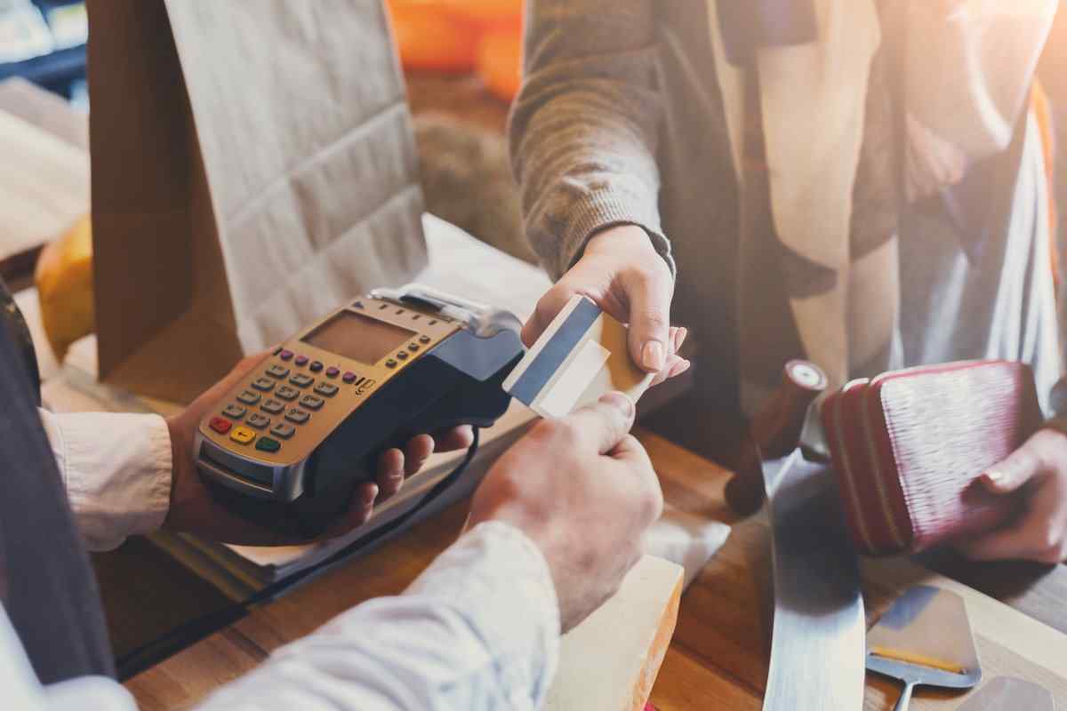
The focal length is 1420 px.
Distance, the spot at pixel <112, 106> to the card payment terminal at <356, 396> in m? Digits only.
0.265
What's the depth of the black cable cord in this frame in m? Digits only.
0.858
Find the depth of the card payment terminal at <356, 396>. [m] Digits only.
0.790
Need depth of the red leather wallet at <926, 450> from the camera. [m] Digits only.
0.836
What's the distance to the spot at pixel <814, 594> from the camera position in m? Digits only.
0.832
